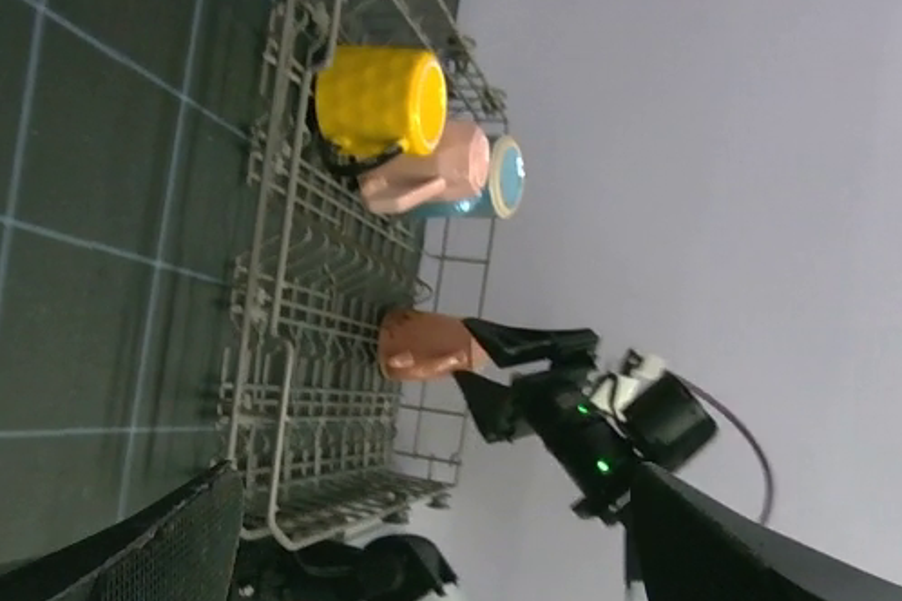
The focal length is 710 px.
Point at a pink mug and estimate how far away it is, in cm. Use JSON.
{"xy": [455, 172], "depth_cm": 64.3}
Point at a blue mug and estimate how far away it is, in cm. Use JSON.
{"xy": [498, 200], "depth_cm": 72.4}
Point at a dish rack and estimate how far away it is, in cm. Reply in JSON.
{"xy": [314, 420], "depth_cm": 65.4}
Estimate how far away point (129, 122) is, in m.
0.414
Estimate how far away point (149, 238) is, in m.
0.443
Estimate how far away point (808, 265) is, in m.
0.802
